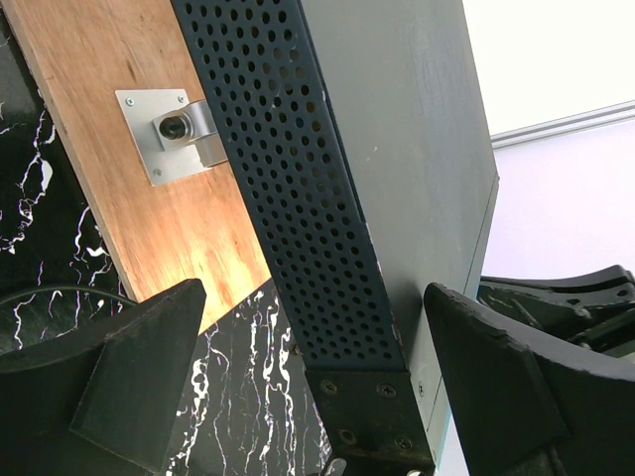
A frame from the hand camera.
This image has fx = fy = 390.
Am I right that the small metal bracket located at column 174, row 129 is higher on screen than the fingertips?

yes

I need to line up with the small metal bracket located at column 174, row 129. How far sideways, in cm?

left by 15.1 cm

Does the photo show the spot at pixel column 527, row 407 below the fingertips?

yes

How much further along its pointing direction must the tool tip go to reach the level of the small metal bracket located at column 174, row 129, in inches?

10.5 in

